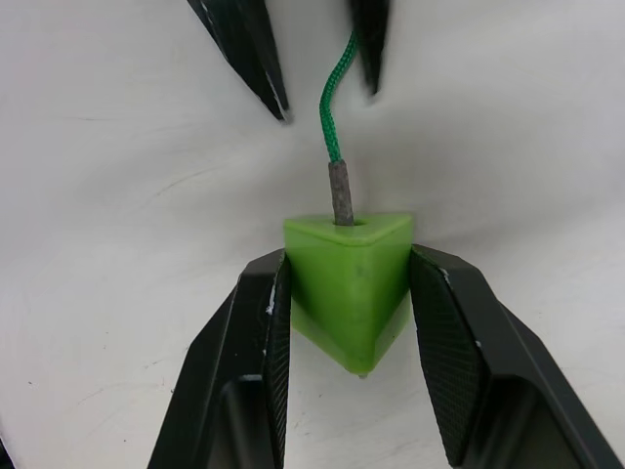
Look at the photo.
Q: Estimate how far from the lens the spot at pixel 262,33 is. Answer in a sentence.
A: The spot at pixel 262,33 sits 8.8 cm from the camera.
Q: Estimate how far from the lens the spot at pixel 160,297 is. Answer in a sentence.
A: The spot at pixel 160,297 sits 10.3 cm from the camera.
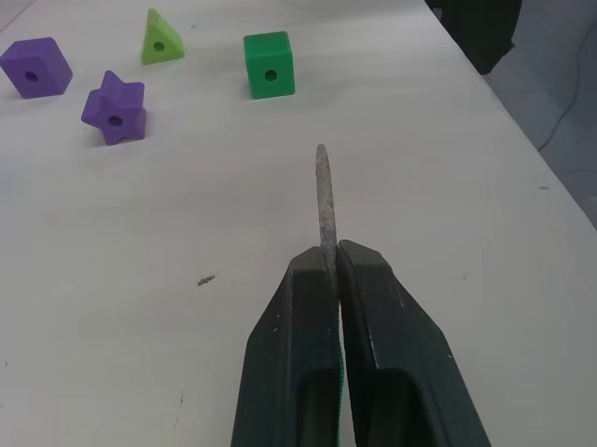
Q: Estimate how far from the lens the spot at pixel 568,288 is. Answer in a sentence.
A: The spot at pixel 568,288 sits 13.6 cm from the camera.
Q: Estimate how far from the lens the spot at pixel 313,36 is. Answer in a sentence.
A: The spot at pixel 313,36 sits 29.0 cm from the camera.
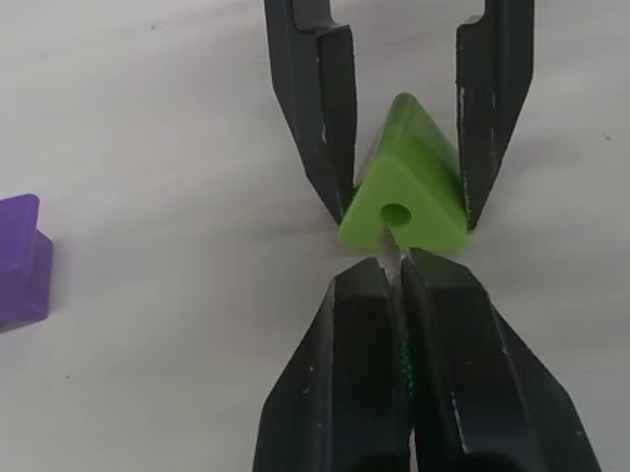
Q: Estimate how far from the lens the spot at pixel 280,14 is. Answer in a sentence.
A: The spot at pixel 280,14 sits 13.4 cm from the camera.
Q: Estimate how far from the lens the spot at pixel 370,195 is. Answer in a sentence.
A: The spot at pixel 370,195 sits 13.7 cm from the camera.
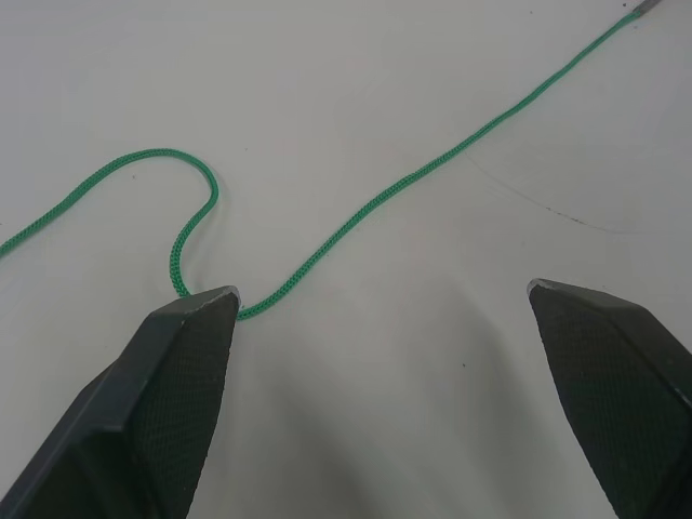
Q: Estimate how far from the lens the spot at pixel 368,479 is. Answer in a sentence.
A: The spot at pixel 368,479 sits 10.5 cm from the camera.
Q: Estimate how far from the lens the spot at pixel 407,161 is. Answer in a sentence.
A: The spot at pixel 407,161 sits 15.5 cm from the camera.
